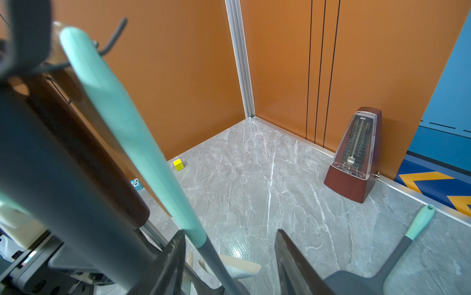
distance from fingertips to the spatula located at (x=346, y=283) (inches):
13
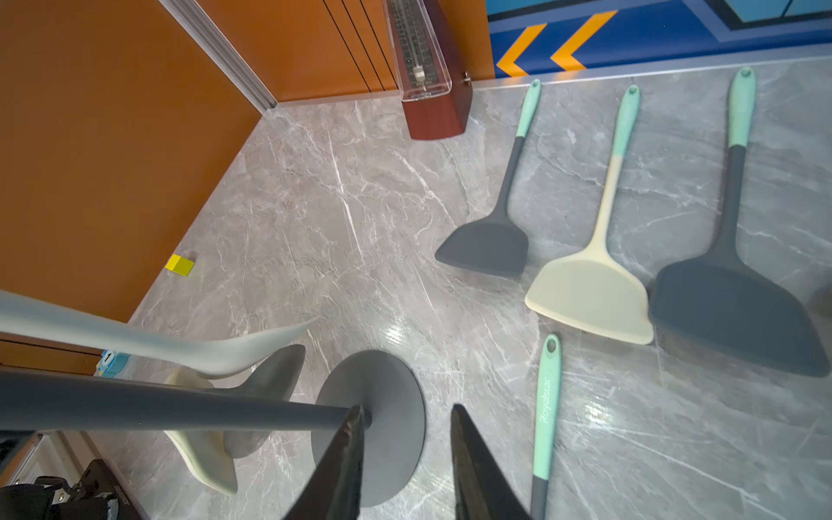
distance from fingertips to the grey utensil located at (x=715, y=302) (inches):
11
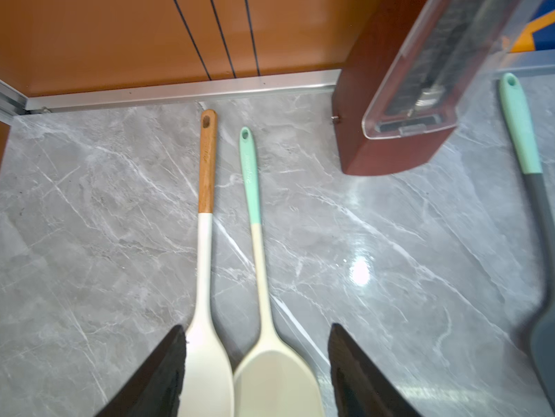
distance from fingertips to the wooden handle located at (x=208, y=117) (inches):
10
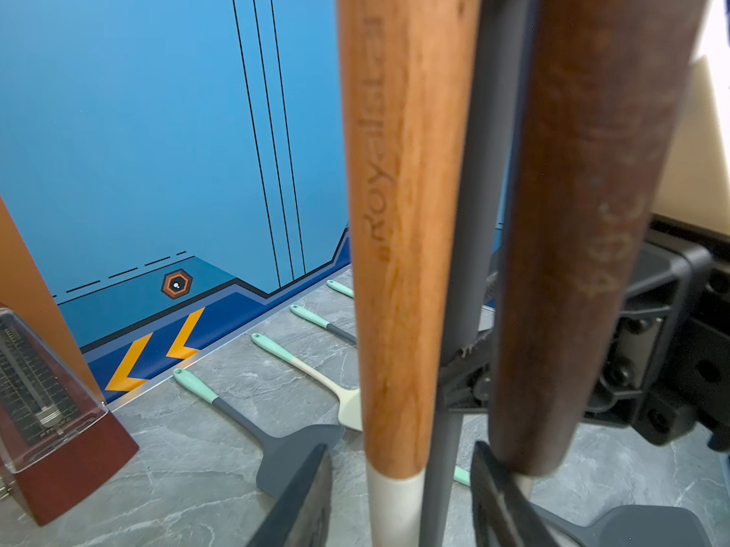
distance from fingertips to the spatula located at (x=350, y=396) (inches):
15
